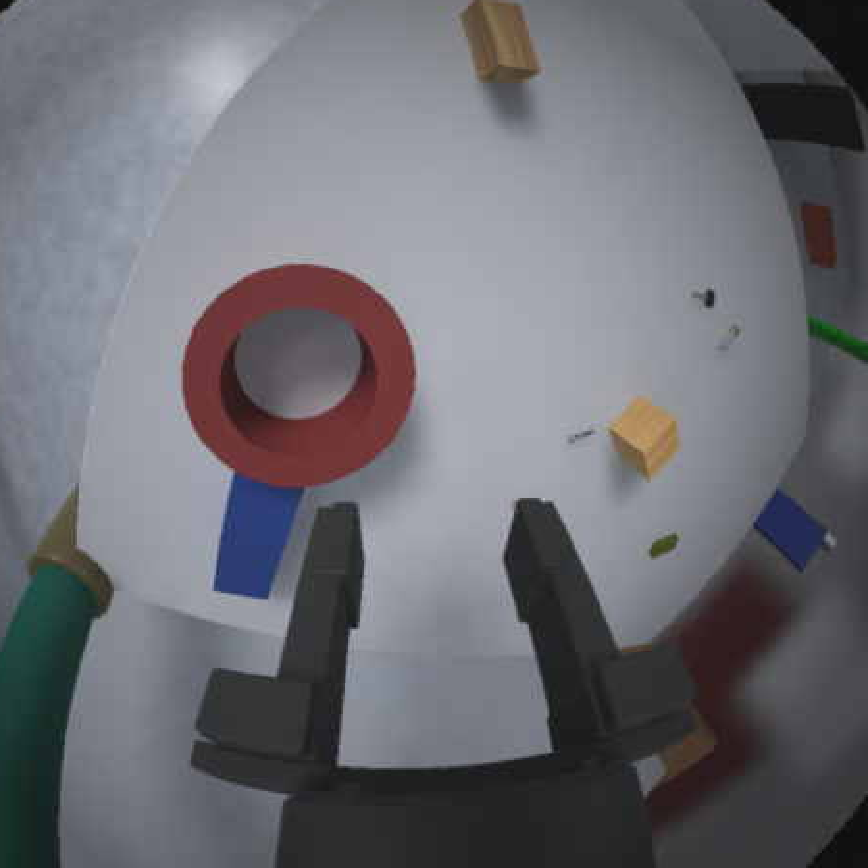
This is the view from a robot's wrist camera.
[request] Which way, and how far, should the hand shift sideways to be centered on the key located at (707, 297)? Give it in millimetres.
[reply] right by 308 mm
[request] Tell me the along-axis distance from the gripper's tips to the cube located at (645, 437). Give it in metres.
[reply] roughly 0.157 m
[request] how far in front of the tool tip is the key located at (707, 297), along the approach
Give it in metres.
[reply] roughly 0.225 m
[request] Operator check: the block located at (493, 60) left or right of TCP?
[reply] right
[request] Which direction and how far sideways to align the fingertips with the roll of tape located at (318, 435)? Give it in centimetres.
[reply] left by 5.6 cm
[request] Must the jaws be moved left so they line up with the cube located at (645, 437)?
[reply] no
